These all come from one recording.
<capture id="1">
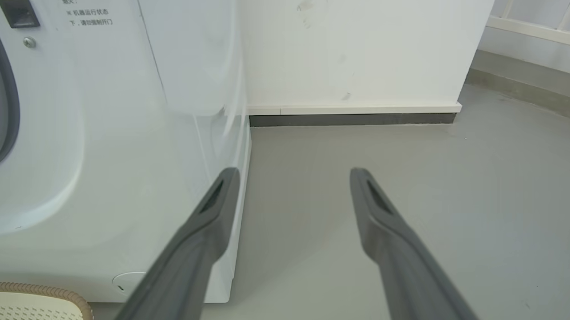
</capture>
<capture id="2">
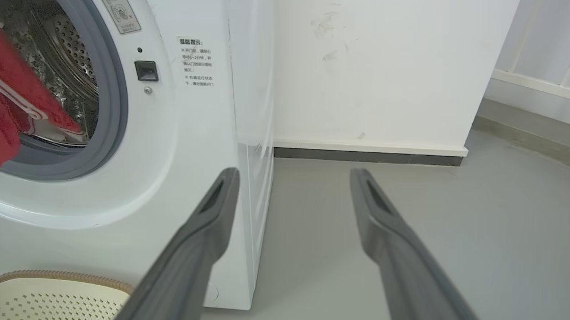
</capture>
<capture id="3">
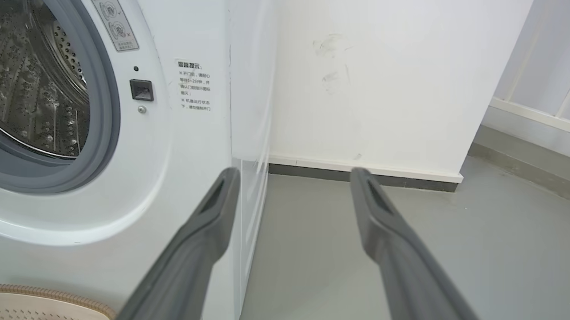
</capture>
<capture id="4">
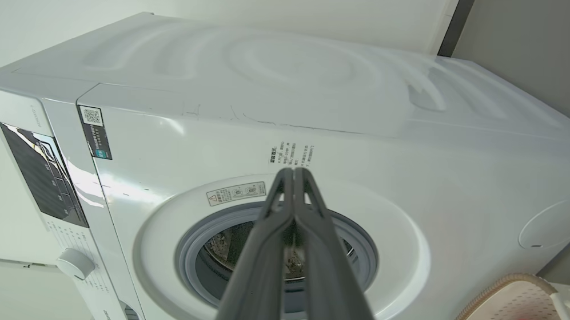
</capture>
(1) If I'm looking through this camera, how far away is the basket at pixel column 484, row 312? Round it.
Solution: 0.47 meters
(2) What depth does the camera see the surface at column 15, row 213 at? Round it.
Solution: 1.14 meters
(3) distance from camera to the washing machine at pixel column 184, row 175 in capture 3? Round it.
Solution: 0.33 meters
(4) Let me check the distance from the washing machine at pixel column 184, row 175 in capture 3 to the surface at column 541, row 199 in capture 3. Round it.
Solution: 1.29 meters
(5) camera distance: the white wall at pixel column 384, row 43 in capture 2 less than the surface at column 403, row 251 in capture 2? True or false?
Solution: false
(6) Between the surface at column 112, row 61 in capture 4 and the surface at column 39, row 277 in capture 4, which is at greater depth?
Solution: the surface at column 39, row 277 in capture 4
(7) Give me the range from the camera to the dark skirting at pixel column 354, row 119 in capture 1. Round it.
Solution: 0.94 meters
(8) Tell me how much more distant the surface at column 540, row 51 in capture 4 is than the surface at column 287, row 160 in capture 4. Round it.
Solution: 0.22 meters
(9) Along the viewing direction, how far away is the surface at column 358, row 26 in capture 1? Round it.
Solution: 0.77 meters
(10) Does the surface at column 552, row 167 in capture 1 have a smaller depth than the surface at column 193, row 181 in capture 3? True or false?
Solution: false
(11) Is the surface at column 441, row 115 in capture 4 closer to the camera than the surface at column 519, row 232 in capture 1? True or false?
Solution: true
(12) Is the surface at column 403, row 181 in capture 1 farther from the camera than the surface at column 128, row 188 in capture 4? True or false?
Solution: true
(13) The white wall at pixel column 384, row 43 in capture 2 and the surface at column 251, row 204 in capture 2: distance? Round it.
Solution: 0.65 meters
